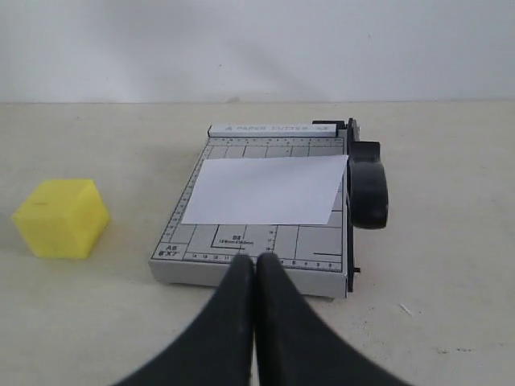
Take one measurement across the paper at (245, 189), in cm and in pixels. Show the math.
Physical span ≈ 15.5 cm
Edge pixels: (193, 189), (337, 189)
Span in the image = 337 − 193 = 144 px
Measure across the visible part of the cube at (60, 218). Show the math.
Physical span ≈ 8.5 cm
Edge pixels: (60, 179), (60, 257)
Span in the image = 257 − 179 = 78 px
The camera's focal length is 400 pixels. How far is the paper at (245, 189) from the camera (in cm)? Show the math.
Distance from the camera = focal length × physical span ÷ span in the image = 400 × 15.5 ÷ 144 = 43.1 cm
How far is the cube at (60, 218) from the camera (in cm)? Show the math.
Distance from the camera = focal length × physical span ÷ span in the image = 400 × 8.5 ÷ 78 = 43.6 cm
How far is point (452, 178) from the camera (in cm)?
46.0
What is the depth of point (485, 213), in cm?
41.2
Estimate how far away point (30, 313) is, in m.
0.386
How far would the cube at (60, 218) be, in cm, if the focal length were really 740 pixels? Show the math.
Distance from the camera = focal length × physical span ÷ span in the image = 740 × 8.5 ÷ 78 = 80.6 cm
